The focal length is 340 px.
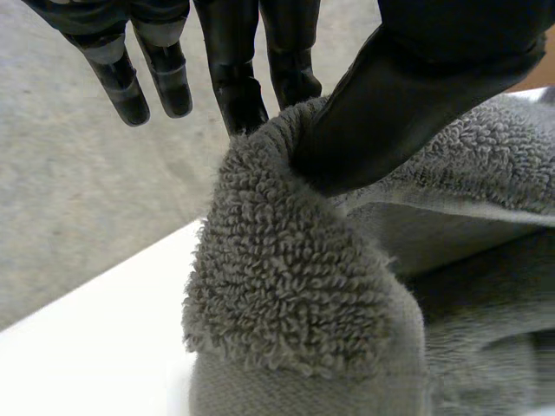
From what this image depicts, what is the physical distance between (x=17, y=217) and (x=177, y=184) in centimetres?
26.4

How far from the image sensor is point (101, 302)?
1.641 feet

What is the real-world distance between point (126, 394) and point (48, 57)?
525mm

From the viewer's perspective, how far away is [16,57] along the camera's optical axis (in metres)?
0.518

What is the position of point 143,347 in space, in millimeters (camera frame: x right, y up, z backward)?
(-148, -149, -370)

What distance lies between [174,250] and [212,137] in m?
0.257

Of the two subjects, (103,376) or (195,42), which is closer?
(103,376)

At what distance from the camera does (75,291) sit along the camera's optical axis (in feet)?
1.887

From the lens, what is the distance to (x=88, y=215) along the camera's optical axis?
59.4 centimetres

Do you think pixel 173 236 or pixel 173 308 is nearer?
pixel 173 308

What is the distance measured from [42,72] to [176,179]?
0.896 ft

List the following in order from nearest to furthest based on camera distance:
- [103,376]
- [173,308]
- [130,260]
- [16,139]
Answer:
[103,376] → [173,308] → [16,139] → [130,260]

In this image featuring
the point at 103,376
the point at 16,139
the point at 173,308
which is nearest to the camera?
the point at 103,376

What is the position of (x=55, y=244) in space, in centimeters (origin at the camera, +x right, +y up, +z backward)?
(-37.8, -5.8, -57.2)

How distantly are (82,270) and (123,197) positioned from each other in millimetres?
148

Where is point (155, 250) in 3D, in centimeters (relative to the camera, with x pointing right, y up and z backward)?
(-22.5, -7.2, -62.4)

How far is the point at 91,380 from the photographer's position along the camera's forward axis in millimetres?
343

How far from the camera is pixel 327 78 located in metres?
0.861

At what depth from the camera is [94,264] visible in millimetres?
608

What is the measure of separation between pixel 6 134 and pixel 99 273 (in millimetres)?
266

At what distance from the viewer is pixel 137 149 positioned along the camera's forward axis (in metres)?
0.629

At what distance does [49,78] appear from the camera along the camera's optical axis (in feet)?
1.781

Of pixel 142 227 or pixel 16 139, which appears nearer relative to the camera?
pixel 16 139
